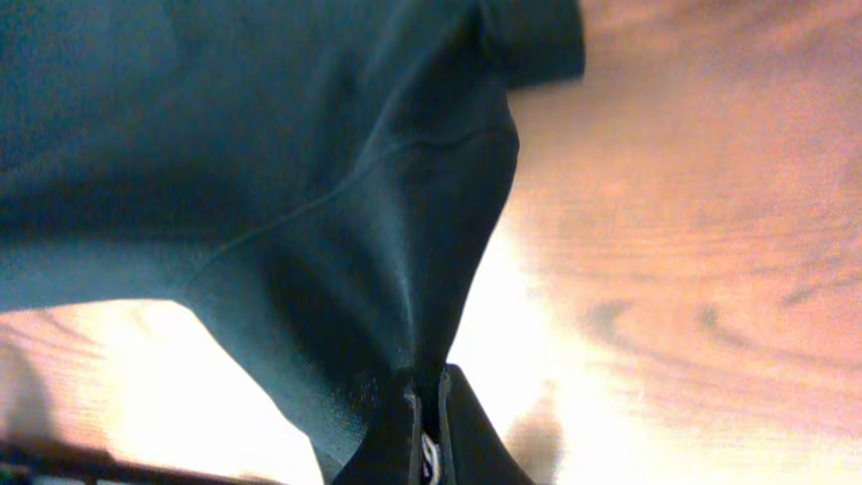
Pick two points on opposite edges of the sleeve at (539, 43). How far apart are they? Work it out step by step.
Physical span ~ 7.0 cm
Edges: (484, 43), (583, 43)
Span in the image = 583 - 484 = 99 px
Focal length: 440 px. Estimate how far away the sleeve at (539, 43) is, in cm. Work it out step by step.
Distance from the camera = focal length * physical span / span in the image = 440 * 7.0 / 99 = 31.1 cm
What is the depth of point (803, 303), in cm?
30.6
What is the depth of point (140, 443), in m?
0.446
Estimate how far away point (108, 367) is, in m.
0.438
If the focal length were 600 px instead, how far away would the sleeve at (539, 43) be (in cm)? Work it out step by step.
Distance from the camera = focal length * physical span / span in the image = 600 * 7.0 / 99 = 42.4 cm
